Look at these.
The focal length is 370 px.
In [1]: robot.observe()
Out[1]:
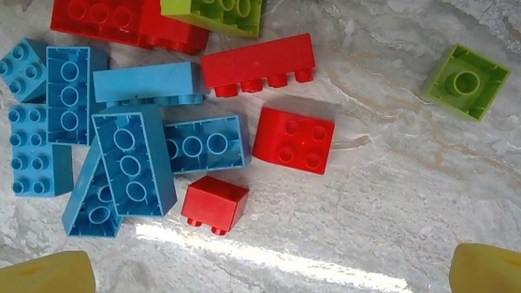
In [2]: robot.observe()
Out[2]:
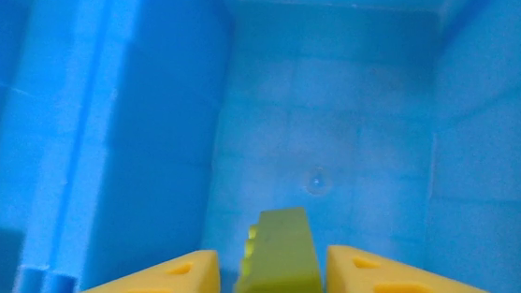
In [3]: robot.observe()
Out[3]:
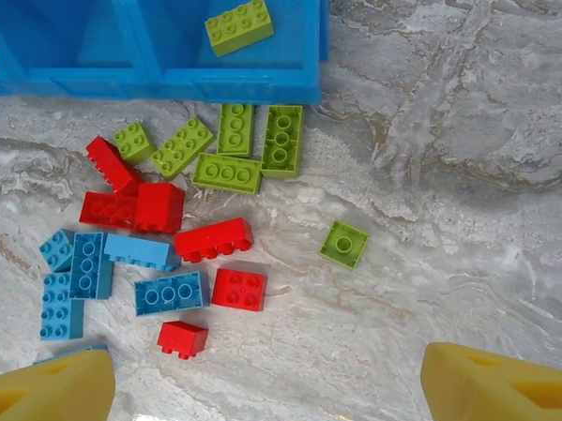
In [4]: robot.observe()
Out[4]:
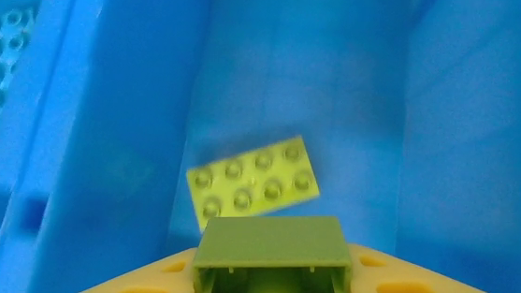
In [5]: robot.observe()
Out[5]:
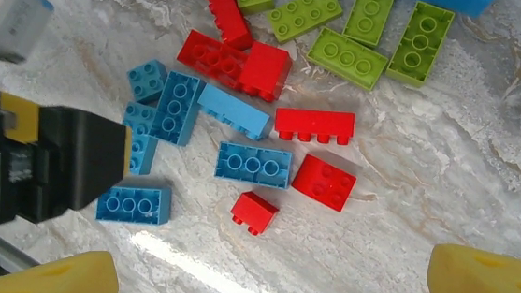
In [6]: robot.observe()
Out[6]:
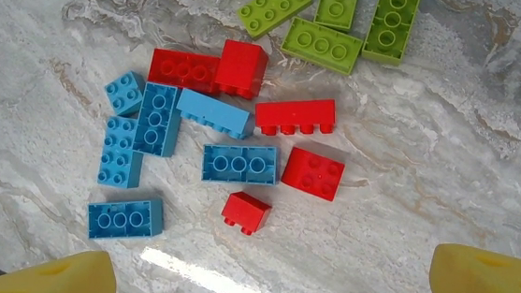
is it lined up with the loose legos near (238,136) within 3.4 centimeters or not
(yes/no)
no

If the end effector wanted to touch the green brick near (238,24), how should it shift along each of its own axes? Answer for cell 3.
2.4 centimeters left / 9.8 centimeters up / 34.4 centimeters forward

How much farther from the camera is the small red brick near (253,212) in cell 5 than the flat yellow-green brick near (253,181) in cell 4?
10.8 centimeters

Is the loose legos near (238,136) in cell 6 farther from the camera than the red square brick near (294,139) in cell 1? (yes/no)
yes

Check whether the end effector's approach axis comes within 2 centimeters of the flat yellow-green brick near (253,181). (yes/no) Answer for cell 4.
no

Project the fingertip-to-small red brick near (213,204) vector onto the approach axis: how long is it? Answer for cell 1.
10.4 centimeters

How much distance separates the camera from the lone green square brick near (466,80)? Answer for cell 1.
20.0 centimeters

